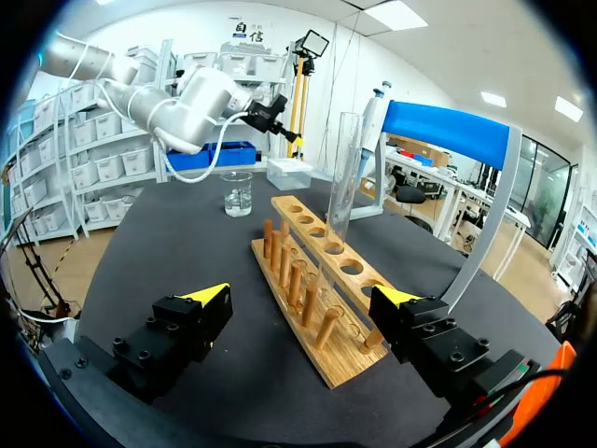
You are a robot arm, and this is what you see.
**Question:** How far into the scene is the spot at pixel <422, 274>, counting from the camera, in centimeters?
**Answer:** 28.0

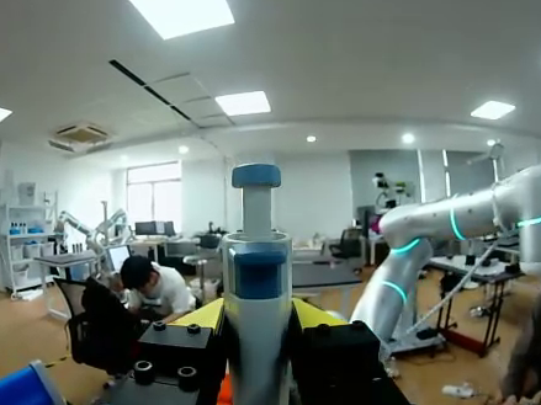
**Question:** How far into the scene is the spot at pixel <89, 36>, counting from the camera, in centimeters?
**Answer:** 134.6

